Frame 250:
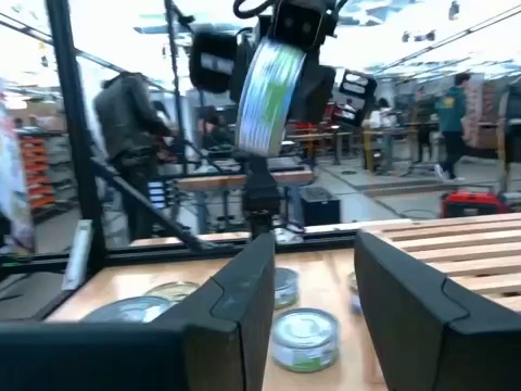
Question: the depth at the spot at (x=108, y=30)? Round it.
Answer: The camera is 14 feet from the spot at (x=108, y=30).

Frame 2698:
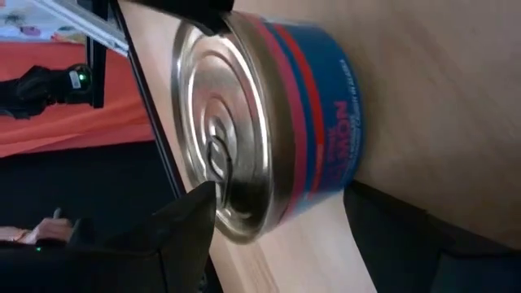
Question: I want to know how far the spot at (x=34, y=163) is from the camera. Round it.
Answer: About 5 feet.

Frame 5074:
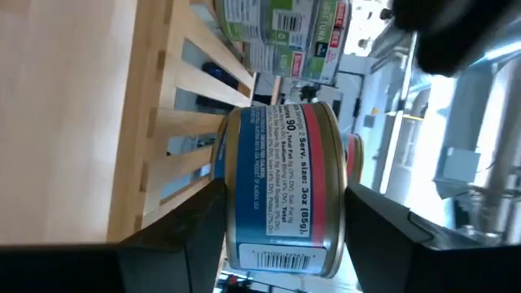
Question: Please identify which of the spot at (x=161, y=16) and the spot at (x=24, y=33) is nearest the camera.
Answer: The spot at (x=161, y=16) is the nearer one.

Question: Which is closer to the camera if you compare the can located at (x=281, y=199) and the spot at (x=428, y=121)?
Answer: The can located at (x=281, y=199) is closest.

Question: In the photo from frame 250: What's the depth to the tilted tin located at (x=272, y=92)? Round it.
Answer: Roughly 1 foot from the viewpoint.

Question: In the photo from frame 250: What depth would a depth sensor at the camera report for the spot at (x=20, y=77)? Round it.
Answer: It's roughly 13 feet from the lens.

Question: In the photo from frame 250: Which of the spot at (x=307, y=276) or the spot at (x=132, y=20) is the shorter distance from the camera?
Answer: Looks like the spot at (x=307, y=276).

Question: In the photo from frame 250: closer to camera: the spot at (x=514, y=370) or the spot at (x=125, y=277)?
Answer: The spot at (x=514, y=370).

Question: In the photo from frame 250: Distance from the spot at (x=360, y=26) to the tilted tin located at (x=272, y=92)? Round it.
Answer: That's roughly 18 feet.

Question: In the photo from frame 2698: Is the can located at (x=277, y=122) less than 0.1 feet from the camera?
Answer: Nope.

